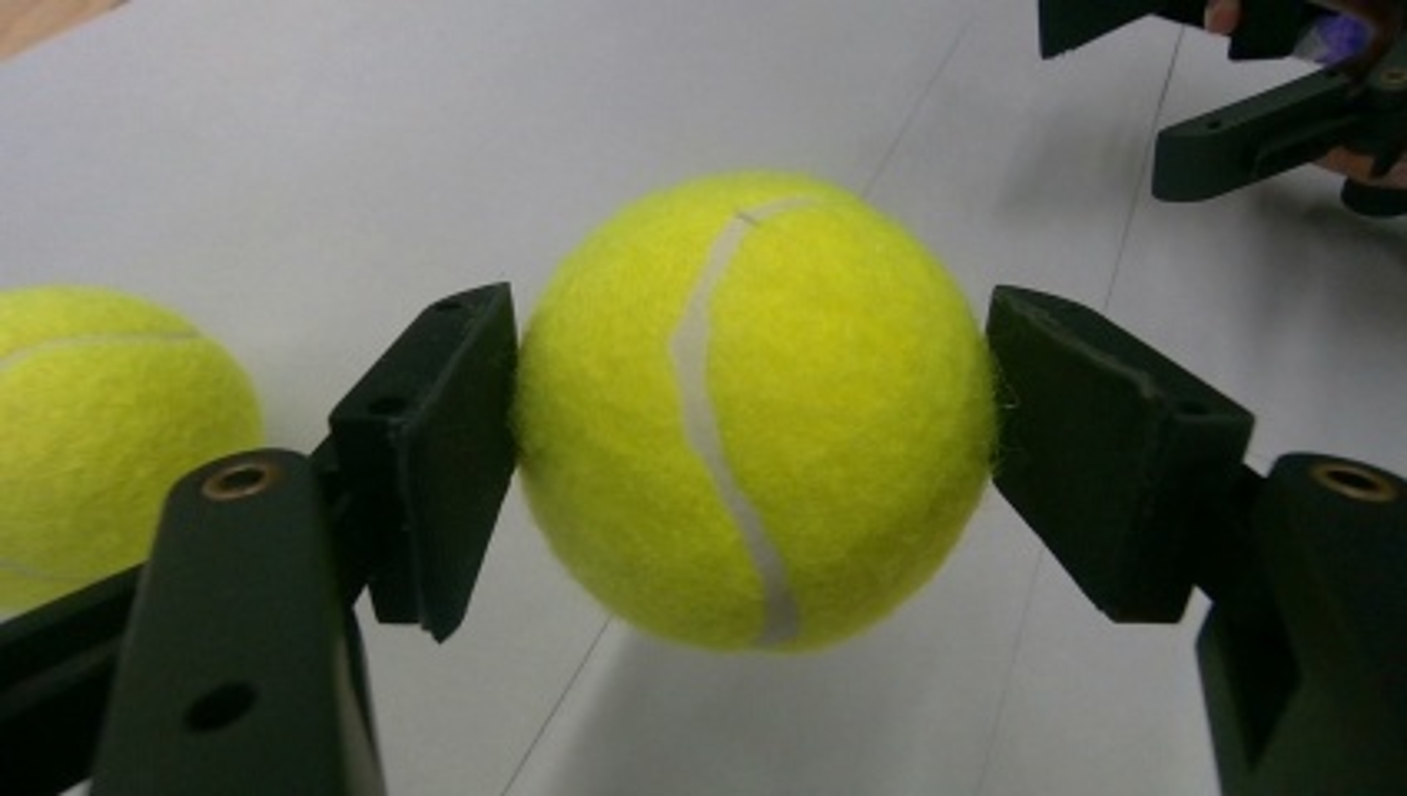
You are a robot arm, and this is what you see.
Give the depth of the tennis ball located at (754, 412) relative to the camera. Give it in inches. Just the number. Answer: 3.4
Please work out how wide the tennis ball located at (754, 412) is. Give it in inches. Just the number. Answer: 2.6
